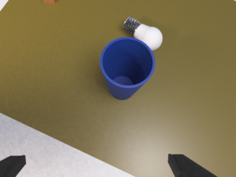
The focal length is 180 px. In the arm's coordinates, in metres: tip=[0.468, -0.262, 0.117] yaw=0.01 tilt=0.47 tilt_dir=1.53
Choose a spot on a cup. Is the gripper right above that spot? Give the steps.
Cup: at (126, 66)
Where the gripper would land: (105, 146)
Error right in the picture ~ 0.032 m
Error up in the picture ~ 0.121 m
Picture right, in the arm's axes = (cos(yaw), sin(yaw)) = (cos(0.01), sin(0.01)) = (1.000, 0.010)
Picture up, in the arm's axes = (-sin(yaw), cos(yaw)) = (-0.010, 1.000)
Move = error right * picture right + error up * picture up = 0.032 * (1.000, 0.010) + 0.121 * (-0.010, 1.000) = (0.031, 0.121) m
New position = tip + move = (0.468, -0.262) + (0.031, 0.121) = (0.499, -0.141) m
Distance to move = sqrt(0.031**2 + 0.121**2) = 0.125 m
Lined up (within 0.02 m)? 0.125 >= 0.02, so no
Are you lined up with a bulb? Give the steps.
Bulb: at (144, 32)
Where the gripper would land: (105, 146)
Error right in the picture ~ 0.063 m
Error up in the picture ~ 0.184 m
Picture right, in the arm's axes = (cos(yaw), sin(yaw)) = (cos(0.01), sin(0.01)) = (1.000, 0.010)
Picture up, in the arm's axes = (-sin(yaw), cos(yaw)) = (-0.010, 1.000)
Move = error right * picture right + error up * picture up = 0.063 * (1.000, 0.010) + 0.184 * (-0.010, 1.000) = (0.061, 0.185) m
New position = tip + move = (0.468, -0.262) + (0.061, 0.185) = (0.529, -0.077) m
Distance to move = sqrt(0.061**2 + 0.185**2) = 0.195 m
Lined up (within 0.02 m)? 0.195 >= 0.02, so no
